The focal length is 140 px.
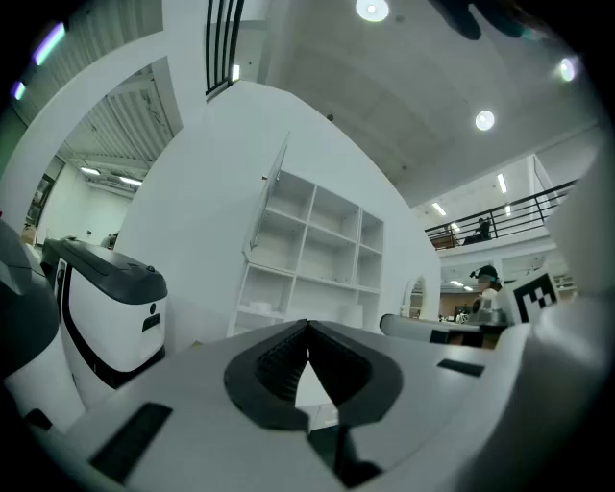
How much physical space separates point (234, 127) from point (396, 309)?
2578mm

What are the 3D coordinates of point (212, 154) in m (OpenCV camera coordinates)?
(-0.818, -0.816, 1.011)

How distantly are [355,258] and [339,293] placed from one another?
0.36 m

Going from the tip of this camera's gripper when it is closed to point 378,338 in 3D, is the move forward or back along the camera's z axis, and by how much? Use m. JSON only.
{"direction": "back", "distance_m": 0.037}

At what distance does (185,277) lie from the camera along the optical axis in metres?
0.81

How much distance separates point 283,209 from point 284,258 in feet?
1.26

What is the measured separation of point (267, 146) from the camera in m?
1.20

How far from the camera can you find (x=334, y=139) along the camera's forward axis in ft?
5.13

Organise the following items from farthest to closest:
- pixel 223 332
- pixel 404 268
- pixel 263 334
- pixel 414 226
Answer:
pixel 414 226, pixel 404 268, pixel 223 332, pixel 263 334

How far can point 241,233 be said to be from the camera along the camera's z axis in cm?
100.6

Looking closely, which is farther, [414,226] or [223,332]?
[414,226]

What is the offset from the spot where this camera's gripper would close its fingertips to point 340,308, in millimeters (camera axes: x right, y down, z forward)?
(279, 467, 1043)

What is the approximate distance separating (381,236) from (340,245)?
384 millimetres

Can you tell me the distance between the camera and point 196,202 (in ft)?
3.01

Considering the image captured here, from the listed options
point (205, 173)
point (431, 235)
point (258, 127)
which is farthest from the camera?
point (431, 235)

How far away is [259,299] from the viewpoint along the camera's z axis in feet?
3.08

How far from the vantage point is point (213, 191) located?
3.199ft

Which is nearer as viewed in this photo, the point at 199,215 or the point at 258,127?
the point at 199,215

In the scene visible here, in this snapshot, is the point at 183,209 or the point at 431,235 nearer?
the point at 183,209

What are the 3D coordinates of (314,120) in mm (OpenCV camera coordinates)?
(105, -1650, 1533)

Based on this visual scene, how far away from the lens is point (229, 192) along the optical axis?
3.335ft

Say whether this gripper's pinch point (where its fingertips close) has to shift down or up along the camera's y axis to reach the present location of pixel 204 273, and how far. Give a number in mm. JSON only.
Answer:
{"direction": "down", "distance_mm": 125}

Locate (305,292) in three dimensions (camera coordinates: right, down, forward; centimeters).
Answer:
(-1.1, 34.4, 107.0)

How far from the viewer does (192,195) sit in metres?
0.91

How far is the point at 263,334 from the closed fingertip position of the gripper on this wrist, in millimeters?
45

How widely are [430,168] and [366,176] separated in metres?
3.94

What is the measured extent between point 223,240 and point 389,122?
4852 millimetres
